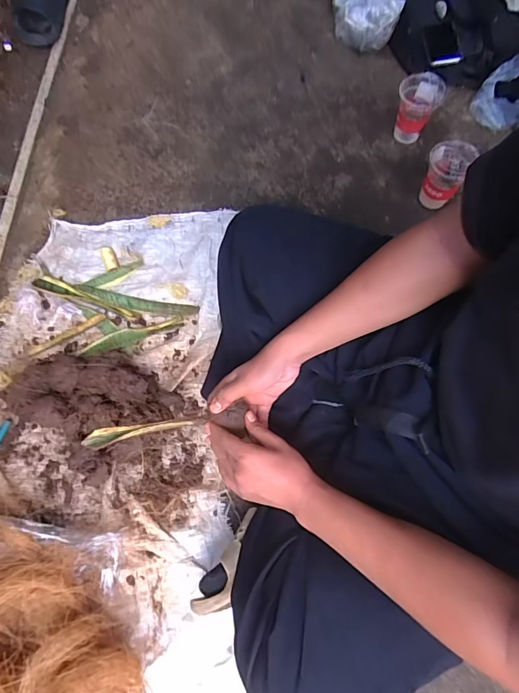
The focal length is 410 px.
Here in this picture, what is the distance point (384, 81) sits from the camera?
1.040 meters

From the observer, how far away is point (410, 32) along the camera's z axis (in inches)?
41.65

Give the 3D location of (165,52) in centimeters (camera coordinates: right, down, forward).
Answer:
(-24.7, -77.6, 107.5)

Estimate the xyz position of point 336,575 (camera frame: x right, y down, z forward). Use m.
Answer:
(0.081, 0.241, 0.429)

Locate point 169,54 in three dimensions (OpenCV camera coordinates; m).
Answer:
(-0.236, -0.765, 1.068)

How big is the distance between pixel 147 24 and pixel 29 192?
620mm

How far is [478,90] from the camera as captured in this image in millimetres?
995

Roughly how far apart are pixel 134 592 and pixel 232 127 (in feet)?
3.165

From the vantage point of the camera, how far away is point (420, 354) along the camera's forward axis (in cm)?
45.7

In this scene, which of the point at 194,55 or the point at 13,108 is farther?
the point at 194,55

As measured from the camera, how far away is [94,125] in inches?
37.62

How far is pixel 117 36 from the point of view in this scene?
1.068 metres

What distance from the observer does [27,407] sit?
27.78 inches

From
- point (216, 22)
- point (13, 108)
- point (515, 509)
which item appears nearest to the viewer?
point (515, 509)

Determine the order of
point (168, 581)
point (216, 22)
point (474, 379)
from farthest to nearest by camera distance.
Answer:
1. point (216, 22)
2. point (168, 581)
3. point (474, 379)

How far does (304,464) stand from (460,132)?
920mm

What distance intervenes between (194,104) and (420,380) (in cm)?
91.1

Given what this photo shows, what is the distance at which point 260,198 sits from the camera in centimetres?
89.9

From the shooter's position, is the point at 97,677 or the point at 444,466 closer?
the point at 444,466

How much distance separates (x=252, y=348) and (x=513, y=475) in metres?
0.332

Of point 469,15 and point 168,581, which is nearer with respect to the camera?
point 168,581

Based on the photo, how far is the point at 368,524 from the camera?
41.5 cm

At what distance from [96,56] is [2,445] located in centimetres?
96.6
